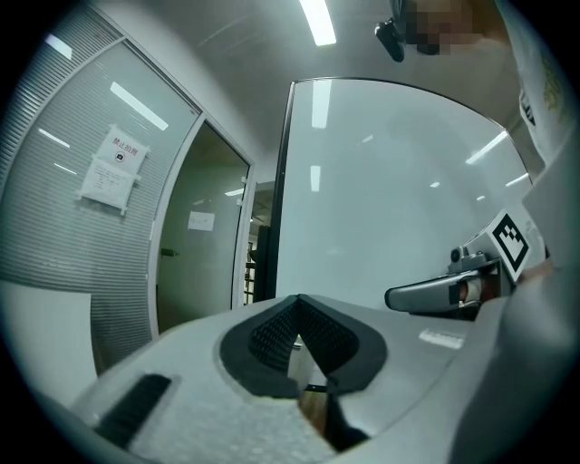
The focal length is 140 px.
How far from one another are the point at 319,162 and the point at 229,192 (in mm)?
1588

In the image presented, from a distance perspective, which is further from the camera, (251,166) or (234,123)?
(251,166)

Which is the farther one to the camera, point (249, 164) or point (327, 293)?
point (249, 164)

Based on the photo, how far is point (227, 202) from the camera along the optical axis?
61.78 inches

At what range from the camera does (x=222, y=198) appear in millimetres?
1490

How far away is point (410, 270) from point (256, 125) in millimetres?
2348

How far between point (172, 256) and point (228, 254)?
0.688m

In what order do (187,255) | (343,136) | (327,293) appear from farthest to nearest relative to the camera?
(187,255)
(343,136)
(327,293)

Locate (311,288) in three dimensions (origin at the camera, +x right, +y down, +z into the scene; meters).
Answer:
(0.032, 0.098, 0.222)

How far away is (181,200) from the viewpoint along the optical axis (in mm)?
1036

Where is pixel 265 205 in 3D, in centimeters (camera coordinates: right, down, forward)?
(-42.4, -41.5, 213.2)

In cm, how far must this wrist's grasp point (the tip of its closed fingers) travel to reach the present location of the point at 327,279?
12.4

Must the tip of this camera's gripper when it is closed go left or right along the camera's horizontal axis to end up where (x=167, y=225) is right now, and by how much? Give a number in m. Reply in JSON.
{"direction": "left", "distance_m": 1.073}

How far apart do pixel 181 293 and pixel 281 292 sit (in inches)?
55.68

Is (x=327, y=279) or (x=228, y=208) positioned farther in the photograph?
(x=228, y=208)

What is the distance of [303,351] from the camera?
0.471 ft

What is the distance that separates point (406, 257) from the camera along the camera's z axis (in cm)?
19.4

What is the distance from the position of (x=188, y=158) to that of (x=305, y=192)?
4.525ft

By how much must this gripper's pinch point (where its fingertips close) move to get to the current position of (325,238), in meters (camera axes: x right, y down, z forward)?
(0.050, -0.040, 0.123)

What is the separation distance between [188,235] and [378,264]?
150.4 cm

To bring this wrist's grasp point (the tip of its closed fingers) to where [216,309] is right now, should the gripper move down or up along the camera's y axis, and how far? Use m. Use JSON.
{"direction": "down", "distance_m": 0.903}

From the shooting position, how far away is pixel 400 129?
0.771 feet

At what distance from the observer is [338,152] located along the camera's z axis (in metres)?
0.259

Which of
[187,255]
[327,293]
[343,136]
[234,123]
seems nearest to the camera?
[327,293]

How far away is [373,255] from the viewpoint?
0.210 meters

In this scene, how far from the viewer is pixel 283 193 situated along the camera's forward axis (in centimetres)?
26.6

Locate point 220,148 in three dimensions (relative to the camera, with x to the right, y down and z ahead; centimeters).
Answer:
(-83.2, -96.4, 133.3)
